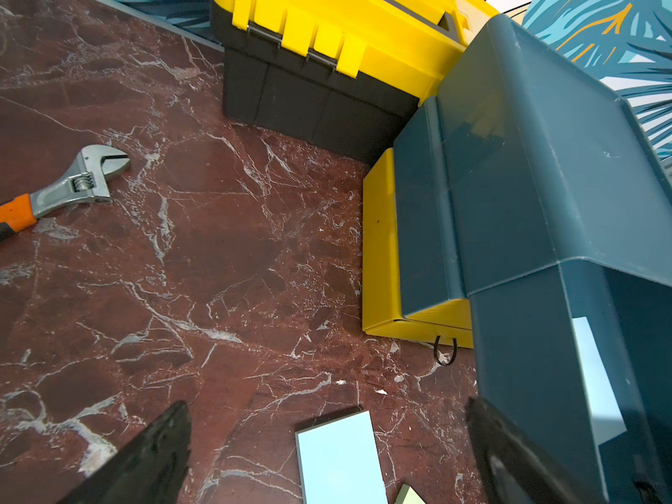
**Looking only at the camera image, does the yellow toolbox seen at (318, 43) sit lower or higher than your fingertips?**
higher

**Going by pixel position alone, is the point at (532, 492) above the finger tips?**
no

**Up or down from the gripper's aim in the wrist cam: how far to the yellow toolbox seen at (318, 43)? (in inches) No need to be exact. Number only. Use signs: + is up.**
+5

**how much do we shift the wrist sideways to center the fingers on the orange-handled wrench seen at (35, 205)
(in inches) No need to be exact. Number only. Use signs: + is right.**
-10

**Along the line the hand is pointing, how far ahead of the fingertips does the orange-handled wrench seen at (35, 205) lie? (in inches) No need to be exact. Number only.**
7

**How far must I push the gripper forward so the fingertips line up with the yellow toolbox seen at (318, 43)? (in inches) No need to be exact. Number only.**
10

